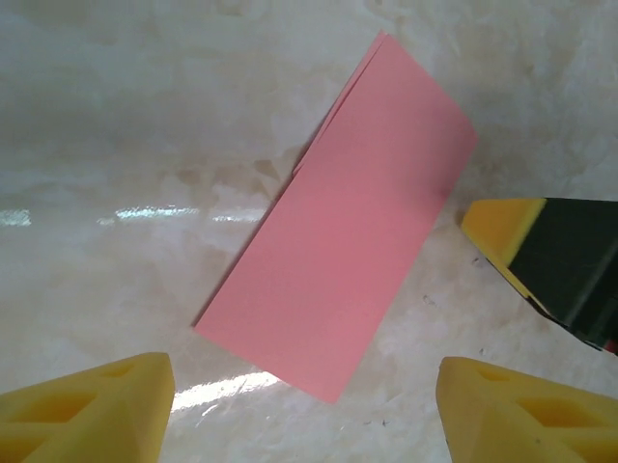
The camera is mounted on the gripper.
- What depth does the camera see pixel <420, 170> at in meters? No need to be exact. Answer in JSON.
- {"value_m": 0.23}
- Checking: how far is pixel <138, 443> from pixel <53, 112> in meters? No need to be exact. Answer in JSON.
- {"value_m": 0.12}
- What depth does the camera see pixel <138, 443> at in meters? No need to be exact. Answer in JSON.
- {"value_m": 0.08}
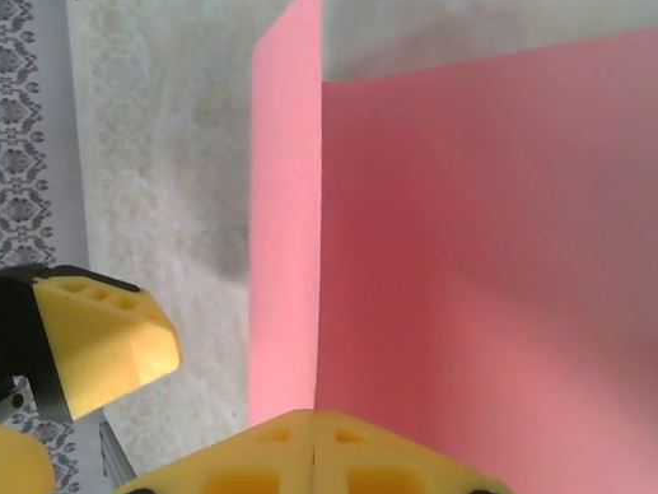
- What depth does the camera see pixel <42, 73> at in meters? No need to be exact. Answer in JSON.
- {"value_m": 0.58}
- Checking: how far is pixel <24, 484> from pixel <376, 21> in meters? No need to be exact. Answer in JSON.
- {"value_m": 0.14}
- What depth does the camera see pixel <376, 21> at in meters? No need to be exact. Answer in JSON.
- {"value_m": 0.14}
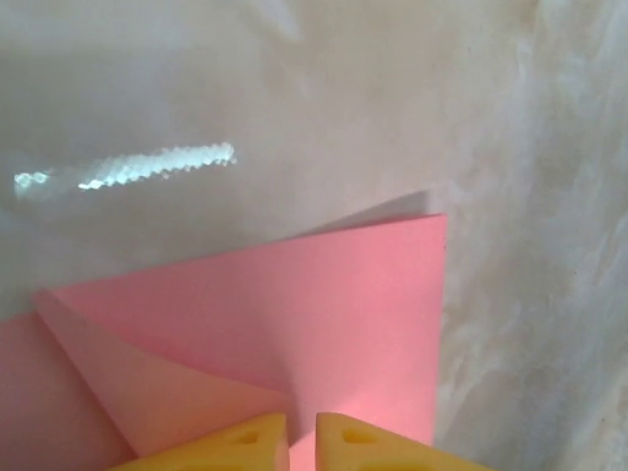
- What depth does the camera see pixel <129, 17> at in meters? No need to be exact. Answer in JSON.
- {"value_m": 0.06}
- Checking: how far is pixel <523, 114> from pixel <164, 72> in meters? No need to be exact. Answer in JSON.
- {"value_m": 0.10}
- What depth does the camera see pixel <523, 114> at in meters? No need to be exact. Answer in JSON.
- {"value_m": 0.14}
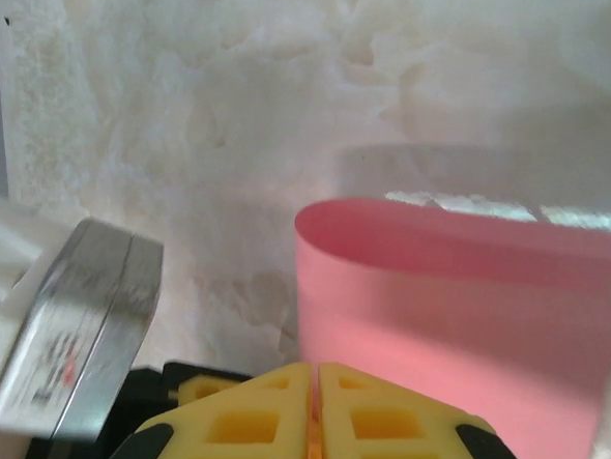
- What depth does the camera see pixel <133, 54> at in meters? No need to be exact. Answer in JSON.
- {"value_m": 0.25}
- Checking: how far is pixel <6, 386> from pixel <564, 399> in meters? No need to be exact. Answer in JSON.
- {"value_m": 0.12}
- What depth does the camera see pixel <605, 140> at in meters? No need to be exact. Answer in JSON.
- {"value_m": 0.09}
